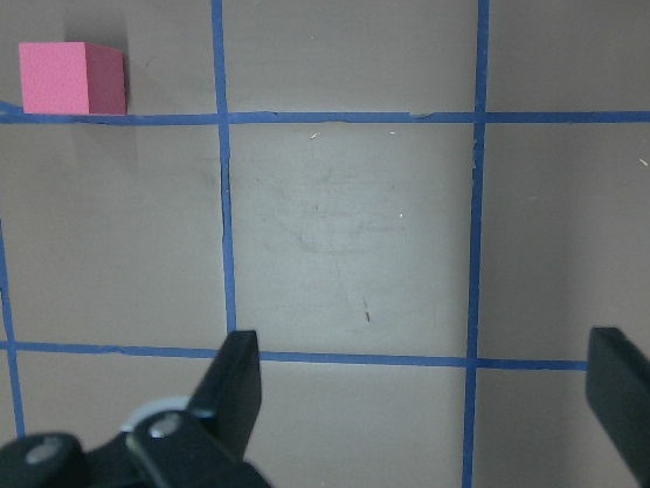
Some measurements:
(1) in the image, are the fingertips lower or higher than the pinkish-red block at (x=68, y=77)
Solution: lower
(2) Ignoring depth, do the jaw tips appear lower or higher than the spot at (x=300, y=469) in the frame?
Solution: higher
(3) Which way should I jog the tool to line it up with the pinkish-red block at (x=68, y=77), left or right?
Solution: left
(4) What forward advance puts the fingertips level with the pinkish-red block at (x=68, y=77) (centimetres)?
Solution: 32.0
